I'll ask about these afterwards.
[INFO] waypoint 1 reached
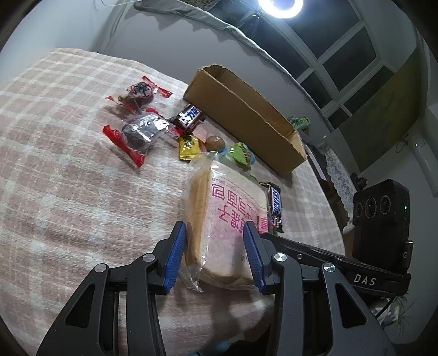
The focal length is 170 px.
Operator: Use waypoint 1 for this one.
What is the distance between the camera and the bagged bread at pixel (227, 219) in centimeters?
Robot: 12
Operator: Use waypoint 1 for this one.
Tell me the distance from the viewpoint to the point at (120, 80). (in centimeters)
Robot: 20
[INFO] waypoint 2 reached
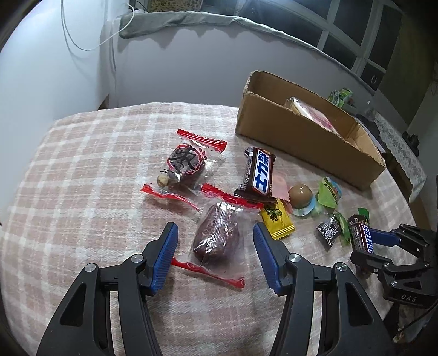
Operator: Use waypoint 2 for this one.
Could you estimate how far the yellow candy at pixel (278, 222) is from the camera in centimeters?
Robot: 15
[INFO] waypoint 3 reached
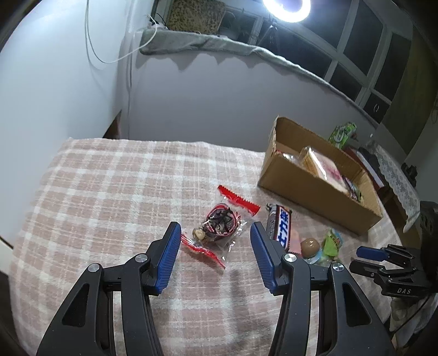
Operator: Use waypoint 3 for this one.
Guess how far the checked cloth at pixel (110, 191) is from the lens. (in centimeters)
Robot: 18
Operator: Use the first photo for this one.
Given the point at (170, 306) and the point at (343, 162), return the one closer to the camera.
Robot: point at (170, 306)
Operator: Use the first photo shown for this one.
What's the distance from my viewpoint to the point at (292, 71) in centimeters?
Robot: 136
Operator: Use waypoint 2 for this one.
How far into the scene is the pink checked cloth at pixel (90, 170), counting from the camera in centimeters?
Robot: 15
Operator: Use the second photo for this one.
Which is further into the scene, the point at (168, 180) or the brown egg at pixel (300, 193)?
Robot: brown egg at pixel (300, 193)
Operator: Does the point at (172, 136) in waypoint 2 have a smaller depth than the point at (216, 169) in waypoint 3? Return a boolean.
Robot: True
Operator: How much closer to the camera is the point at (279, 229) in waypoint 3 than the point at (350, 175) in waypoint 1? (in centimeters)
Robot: 106
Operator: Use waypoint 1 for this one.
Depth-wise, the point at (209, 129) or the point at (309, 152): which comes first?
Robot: point at (209, 129)
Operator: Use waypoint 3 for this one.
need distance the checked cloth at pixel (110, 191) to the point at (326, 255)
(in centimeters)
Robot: 29
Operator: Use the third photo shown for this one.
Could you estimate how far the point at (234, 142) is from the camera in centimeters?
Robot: 79
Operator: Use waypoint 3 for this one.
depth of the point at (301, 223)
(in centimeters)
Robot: 22
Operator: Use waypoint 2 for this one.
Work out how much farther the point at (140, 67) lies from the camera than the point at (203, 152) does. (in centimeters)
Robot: 33
